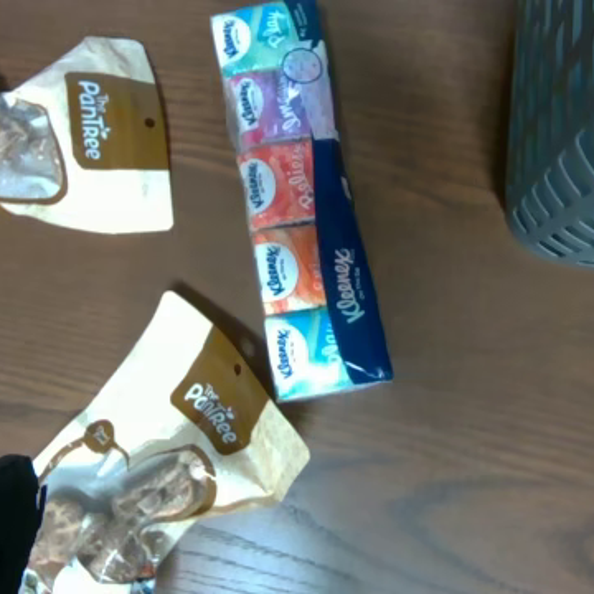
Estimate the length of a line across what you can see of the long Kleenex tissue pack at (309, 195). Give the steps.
True span ≈ 6.6 cm
Edge pixels: (247, 208), (349, 188)
Span in the image = √((349 − 247)² + (208 − 188)²) = 104 px
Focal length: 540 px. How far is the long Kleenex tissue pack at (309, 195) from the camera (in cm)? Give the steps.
Distance = focal length × true span ÷ span in the image = 540 × 6.6 ÷ 104 = 34.3 cm
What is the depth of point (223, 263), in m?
0.396
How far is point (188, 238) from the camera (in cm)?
40.0
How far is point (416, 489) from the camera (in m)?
0.366
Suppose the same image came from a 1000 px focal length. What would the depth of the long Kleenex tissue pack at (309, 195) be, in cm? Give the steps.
Distance = focal length × true span ÷ span in the image = 1000 × 6.6 ÷ 104 = 63.5 cm
